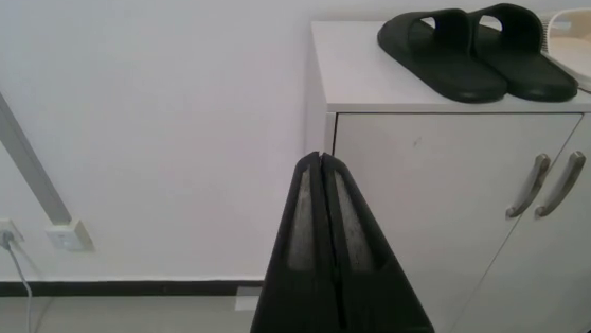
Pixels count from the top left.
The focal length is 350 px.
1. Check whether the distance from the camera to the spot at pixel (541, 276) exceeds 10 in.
yes
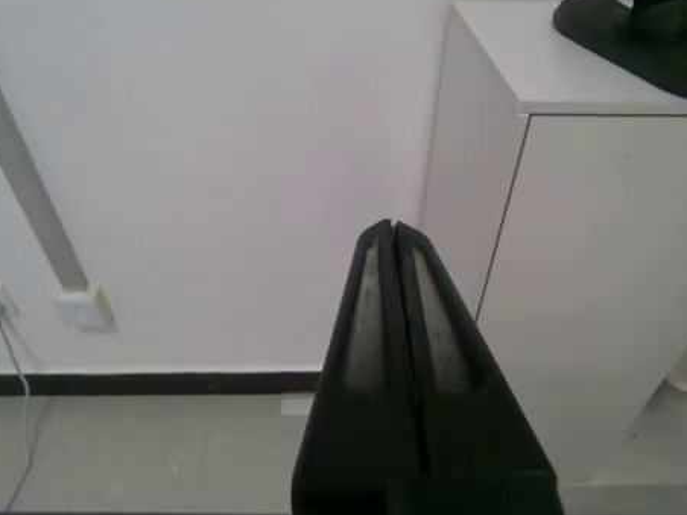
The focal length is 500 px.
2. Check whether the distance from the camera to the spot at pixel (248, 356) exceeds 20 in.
yes
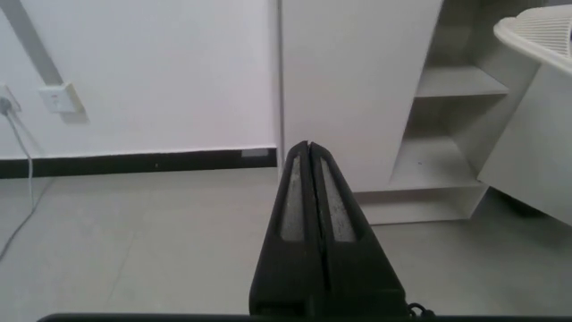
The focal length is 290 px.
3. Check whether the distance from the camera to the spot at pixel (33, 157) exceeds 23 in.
yes
